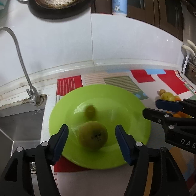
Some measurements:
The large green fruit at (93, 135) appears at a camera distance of 129 mm.
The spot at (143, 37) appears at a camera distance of 312 mm.
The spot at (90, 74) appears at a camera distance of 343 mm.
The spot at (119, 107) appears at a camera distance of 224 mm.
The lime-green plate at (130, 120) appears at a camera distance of 192 mm.
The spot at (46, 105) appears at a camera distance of 244 mm.
